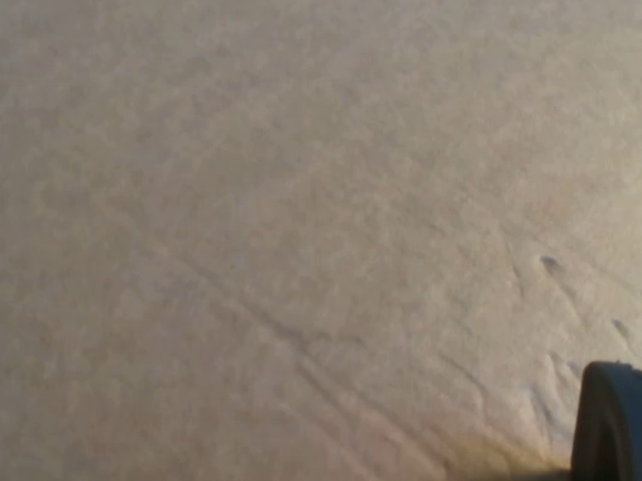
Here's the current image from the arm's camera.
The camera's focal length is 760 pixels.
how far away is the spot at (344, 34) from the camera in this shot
20.5 centimeters
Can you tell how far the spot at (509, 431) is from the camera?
13.0 centimeters
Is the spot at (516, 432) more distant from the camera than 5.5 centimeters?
Yep
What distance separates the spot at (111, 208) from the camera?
14.6 centimeters
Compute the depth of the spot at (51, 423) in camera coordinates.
11.5 centimeters
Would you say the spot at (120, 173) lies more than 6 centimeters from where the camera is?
Yep
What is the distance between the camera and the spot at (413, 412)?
12.9 centimeters
